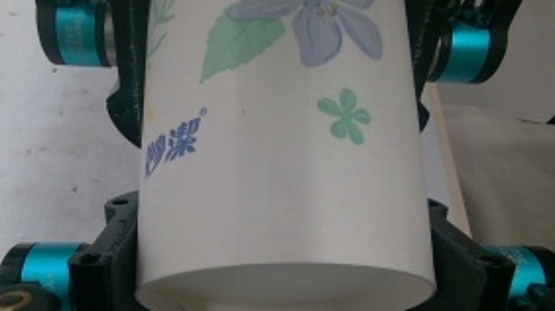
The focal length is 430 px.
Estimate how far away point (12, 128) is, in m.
0.207
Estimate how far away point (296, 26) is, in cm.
6.1
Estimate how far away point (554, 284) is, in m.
0.073
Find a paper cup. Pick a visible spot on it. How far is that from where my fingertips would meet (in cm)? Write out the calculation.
Where the fingertips would meet: at (268, 244), depth ≈ 11.4 cm
Paper cup: at (286, 221), depth ≈ 5.7 cm
Ahead = object depth - fingertip depth = 5.7 - 11.4 = -5.7 cm
Right of the fingertips ≈ -0.2 cm
Down from the fingertips ≈ -0.7 cm
Straight-line distance = √(ahead² + right² + down²) = √((-5.7)² + (-0.2)² + (-0.7)²) = 5.7 cm
